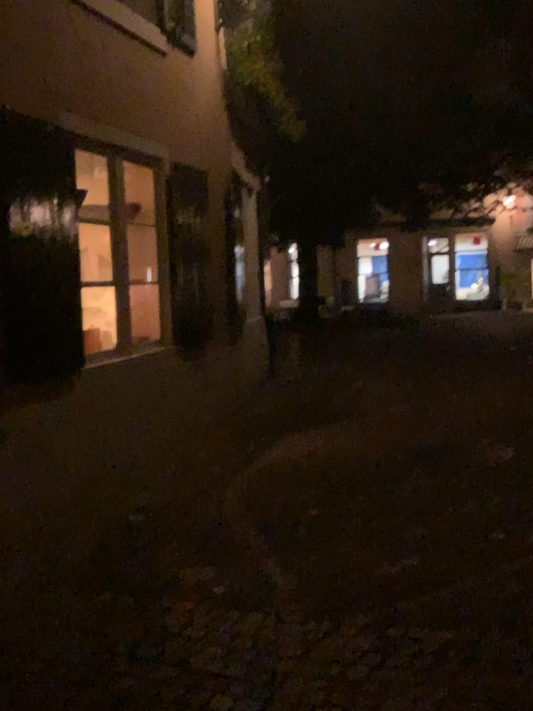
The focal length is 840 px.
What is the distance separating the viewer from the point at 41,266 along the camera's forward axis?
4.82 meters

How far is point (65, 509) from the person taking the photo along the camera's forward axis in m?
4.78

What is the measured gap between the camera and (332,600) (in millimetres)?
3654

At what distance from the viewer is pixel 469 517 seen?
4.63 metres

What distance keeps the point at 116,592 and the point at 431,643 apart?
141 centimetres

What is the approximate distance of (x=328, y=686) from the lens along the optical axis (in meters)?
2.96

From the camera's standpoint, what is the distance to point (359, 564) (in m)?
4.04

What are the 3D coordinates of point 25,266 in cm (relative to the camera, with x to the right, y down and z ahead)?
(-134, -50, 468)

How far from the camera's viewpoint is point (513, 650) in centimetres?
308

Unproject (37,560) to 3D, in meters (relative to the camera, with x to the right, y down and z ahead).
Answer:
(-1.12, 1.00, 4.17)

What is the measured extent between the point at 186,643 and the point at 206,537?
121cm

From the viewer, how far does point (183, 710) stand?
2853 mm

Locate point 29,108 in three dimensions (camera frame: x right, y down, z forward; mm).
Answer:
(-1362, -1420, 4790)

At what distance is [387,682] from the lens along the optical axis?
2947 mm
